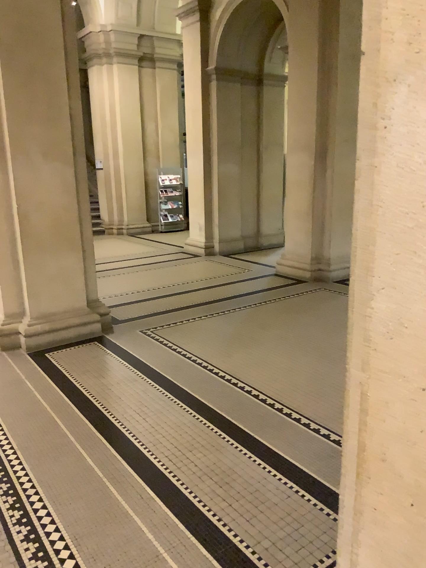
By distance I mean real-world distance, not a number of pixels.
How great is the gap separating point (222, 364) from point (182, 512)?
68.3 inches

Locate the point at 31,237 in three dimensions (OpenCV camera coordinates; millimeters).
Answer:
(-1619, -361, 4215)

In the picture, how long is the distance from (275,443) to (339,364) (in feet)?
4.35

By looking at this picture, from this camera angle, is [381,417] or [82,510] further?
[82,510]

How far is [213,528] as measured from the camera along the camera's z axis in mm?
2115

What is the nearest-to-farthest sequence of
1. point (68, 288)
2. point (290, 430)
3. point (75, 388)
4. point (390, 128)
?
point (390, 128), point (290, 430), point (75, 388), point (68, 288)

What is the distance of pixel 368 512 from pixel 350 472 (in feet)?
0.31

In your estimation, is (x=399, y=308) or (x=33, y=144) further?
(x=33, y=144)

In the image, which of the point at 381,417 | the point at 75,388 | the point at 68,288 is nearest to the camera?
the point at 381,417

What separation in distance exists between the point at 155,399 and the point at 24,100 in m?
2.69

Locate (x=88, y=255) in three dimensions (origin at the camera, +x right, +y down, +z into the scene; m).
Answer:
(-1.23, -0.23, 4.71)

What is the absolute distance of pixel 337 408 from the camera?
3.14 meters

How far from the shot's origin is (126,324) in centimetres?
486

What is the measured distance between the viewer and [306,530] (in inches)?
82.3

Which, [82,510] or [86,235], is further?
[86,235]

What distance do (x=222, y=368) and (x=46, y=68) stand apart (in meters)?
2.93

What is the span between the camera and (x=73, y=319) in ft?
14.8

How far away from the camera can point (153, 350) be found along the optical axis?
4.21 m

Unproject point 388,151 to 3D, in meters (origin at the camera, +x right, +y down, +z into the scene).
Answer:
(0.35, -0.26, 0.95)

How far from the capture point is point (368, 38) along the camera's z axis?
1052 mm

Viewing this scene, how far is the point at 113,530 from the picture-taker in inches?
83.4

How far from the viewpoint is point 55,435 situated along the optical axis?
113 inches

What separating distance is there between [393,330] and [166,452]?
79.1 inches
